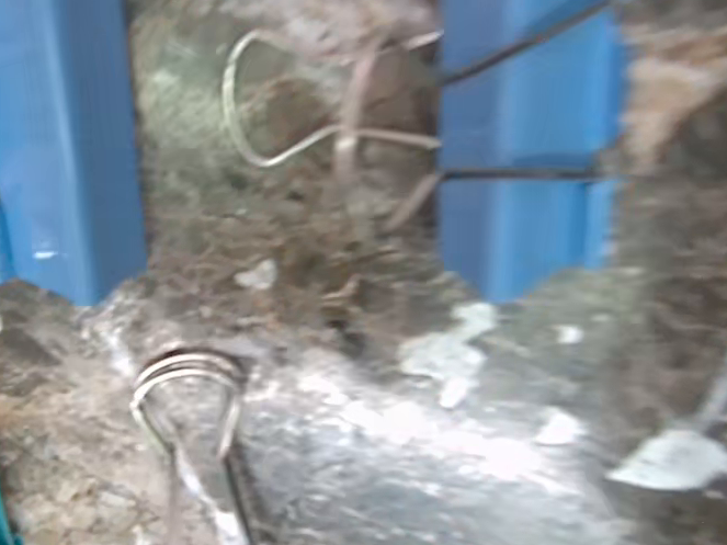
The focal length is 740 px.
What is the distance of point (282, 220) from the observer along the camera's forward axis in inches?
4.81

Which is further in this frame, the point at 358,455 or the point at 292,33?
the point at 358,455

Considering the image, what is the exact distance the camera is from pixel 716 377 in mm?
135

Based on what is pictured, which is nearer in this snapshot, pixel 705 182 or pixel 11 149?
pixel 11 149

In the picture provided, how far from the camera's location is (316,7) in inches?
4.42

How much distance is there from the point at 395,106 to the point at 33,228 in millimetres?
59

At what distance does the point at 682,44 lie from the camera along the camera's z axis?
0.386ft

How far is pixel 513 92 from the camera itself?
0.098 meters

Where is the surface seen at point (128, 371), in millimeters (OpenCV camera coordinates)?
(-43, 17, 129)

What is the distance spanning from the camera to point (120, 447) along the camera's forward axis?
13.4 cm

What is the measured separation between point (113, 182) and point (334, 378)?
0.050m

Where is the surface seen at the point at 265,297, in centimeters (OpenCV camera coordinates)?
(-1.8, 0.4, 12.6)

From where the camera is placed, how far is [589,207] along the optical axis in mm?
114

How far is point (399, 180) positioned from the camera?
121 mm

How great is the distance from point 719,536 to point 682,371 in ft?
0.112

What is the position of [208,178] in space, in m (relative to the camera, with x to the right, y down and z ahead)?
(-0.026, -0.014, 0.119)

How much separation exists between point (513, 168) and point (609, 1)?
1.01 inches

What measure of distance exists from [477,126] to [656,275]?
0.046 meters

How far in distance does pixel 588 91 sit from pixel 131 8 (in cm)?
6.8

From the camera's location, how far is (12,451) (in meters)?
0.133

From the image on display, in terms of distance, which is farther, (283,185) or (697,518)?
(697,518)
